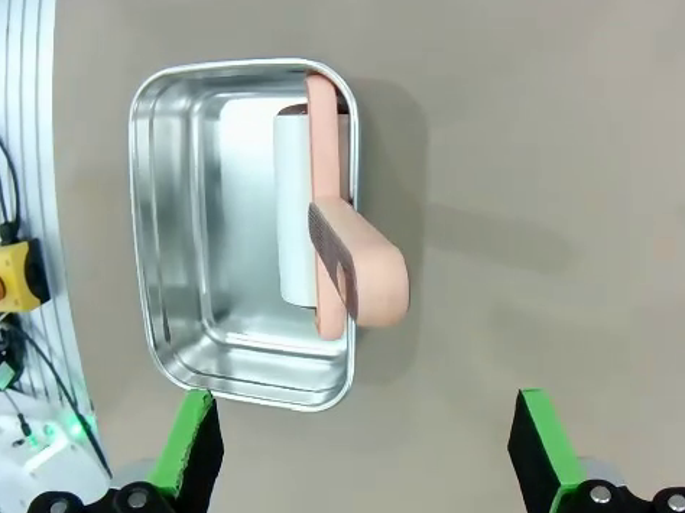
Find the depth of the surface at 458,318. approximately 307 mm
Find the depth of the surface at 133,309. approximately 367 mm
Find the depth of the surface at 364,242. approximately 156 mm
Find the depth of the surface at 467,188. approximately 287 mm
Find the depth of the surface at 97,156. approximately 343 mm
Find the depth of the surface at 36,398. approximately 644 mm
